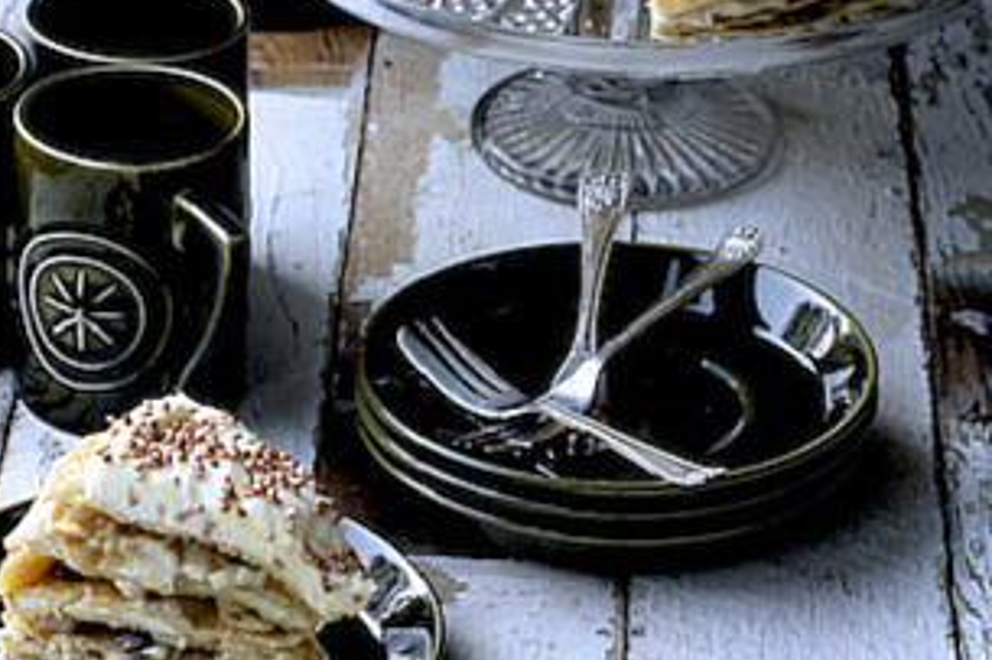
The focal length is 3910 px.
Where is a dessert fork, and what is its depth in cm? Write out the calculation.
Location: (525, 404)
Opposite edges: (398, 339), (713, 479)
Size in pixels = √((713 − 398)² + (479 − 339)²) = 345 px
True size ≈ 9.5 cm
Depth = focal length × true size ÷ size in pixels = 3910 × 9.5 ÷ 345 = 107.7 cm
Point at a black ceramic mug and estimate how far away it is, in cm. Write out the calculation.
Location: (128, 242)
Opposite edges: (118, 411), (138, 69)
Size in pixels = √((138 − 118)² + (411 − 69)²) = 343 px
True size ≈ 9.3 cm
Depth = focal length × true size ÷ size in pixels = 3910 × 9.3 ÷ 343 = 106.0 cm
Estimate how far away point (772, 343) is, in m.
1.09
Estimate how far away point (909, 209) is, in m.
1.21
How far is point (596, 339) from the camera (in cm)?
108.6
